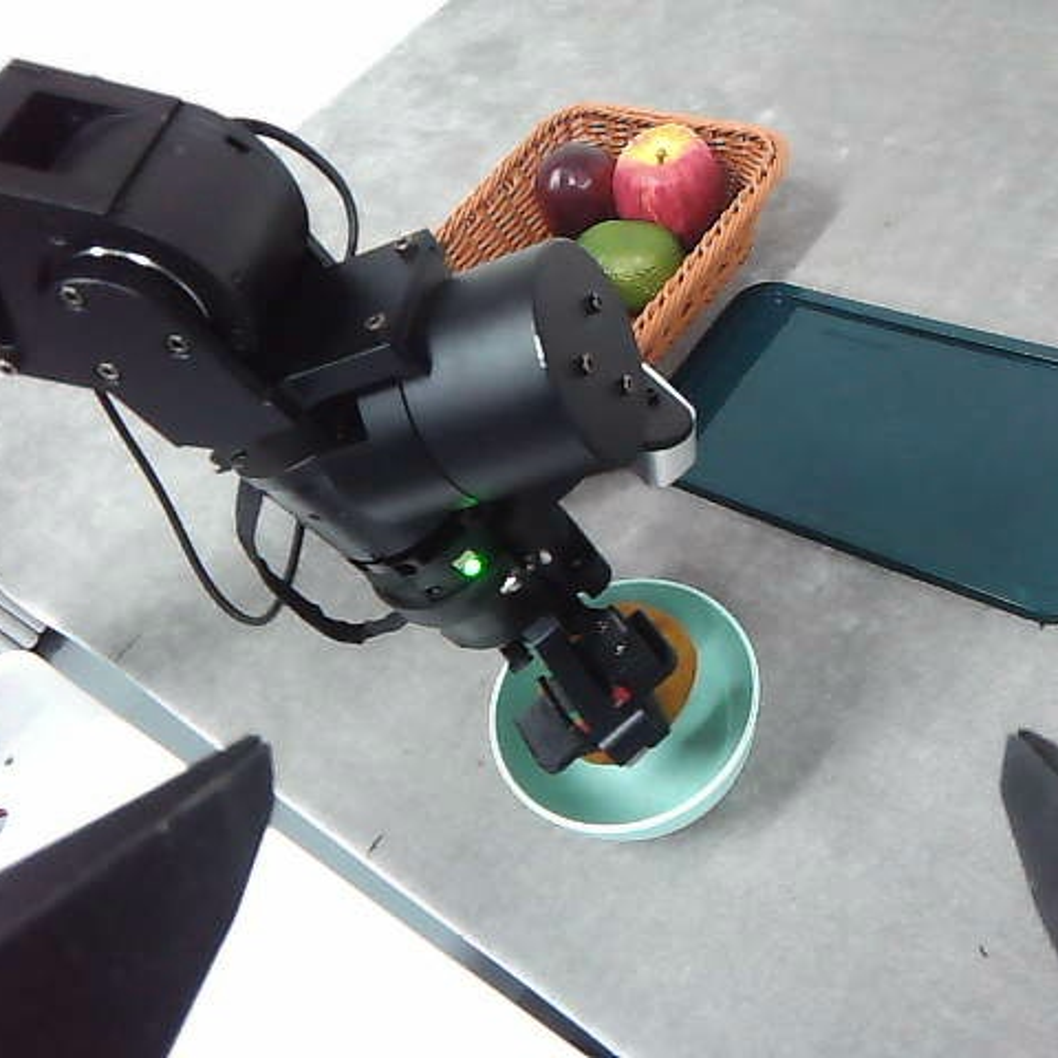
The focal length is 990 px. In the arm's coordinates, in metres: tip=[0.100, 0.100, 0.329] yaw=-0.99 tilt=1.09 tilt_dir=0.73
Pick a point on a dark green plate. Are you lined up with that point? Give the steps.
Dark green plate: pixel (929, 452)
Going straight down, the gripper lands: below the picture
Gap right in the picture: about 0.077 m
Gap up in the picture: about 0.314 m
Picture right, in the arm's axes = (cos(yaw), sin(yaw)) = (cos(-0.99), sin(-0.99)) = (0.549, -0.836)
Picture up, in the arm's axes = (-sin(yaw), cos(yaw)) = (0.836, 0.549)
Move = gap right * picture right + gap up * picture up = 0.077 * (0.549, -0.836) + 0.314 * (0.836, 0.549) = (0.305, 0.108) m
New position = tip + move = (0.100, 0.100) + (0.305, 0.108) = (0.405, 0.208) m
Distance to move = sqrt(0.305^2 + 0.108^2) = 0.324 m
Lined up (within 0.02 m)? 0.324 >= 0.02, so no
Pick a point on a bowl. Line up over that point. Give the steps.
Bowl: pixel (719, 750)
Going straight down, the gripper lands: below the picture
Gap right in the picture: about -0.041 m
Gap up in the picture: about 0.147 m
Picture right, in the arm's axes = (cos(yaw), sin(yaw)) = (cos(-0.99), sin(-0.99)) = (0.549, -0.836)
Picture up, in the arm's axes = (-sin(yaw), cos(yaw)) = (0.836, 0.549)
Move = gap right * picture right + gap up * picture up = -0.041 * (0.549, -0.836) + 0.147 * (0.836, 0.549) = (0.100, 0.115) m
New position = tip + move = (0.100, 0.100) + (0.100, 0.115) = (0.200, 0.215) m
Distance to move = sqrt(0.100^2 + 0.115^2) = 0.152 m
Lined up to begin with (within 0.02 m)? 0.152 >= 0.02, so no
